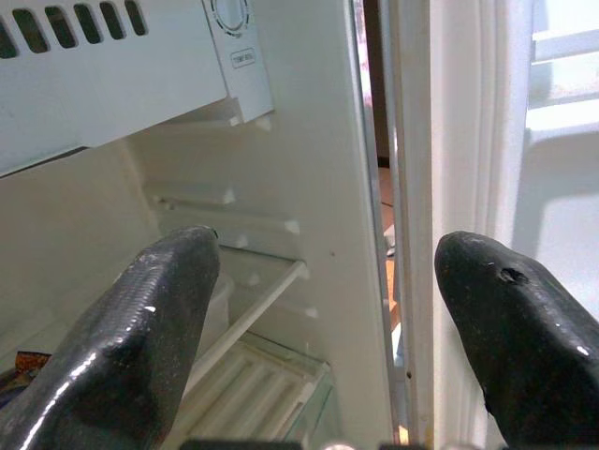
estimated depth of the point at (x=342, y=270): 39.7 centimetres
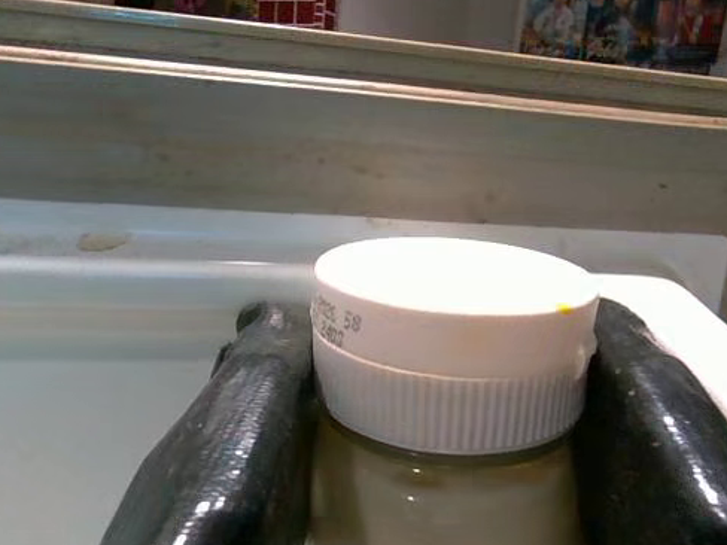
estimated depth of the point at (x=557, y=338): 6.5 centimetres
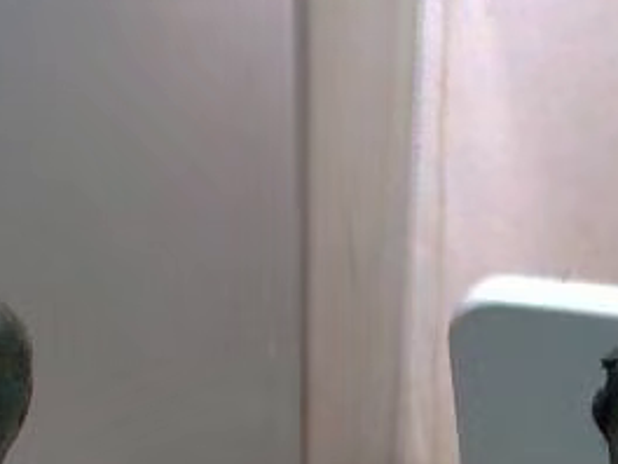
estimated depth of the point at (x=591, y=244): 91.6 centimetres
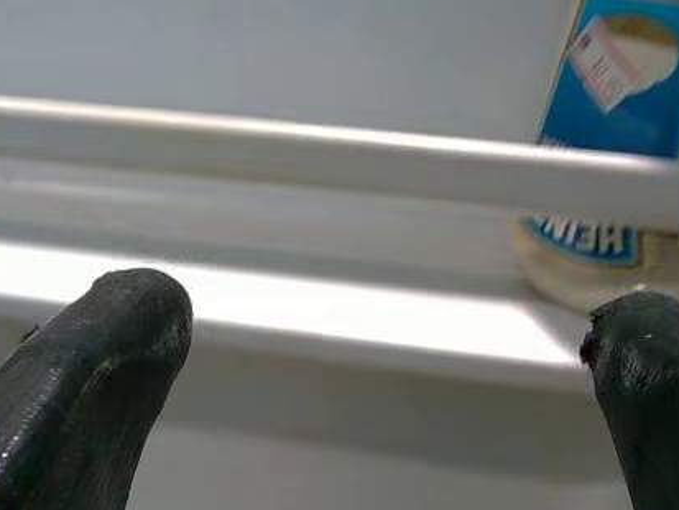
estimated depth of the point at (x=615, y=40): 14.9 centimetres
